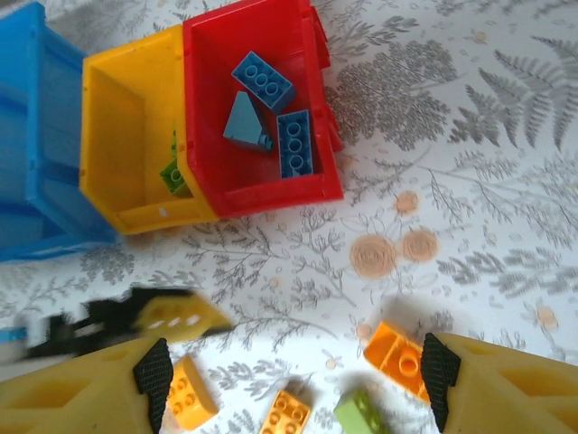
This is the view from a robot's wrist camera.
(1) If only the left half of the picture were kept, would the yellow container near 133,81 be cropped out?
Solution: no
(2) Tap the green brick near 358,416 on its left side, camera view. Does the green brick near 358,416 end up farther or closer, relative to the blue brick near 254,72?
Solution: farther
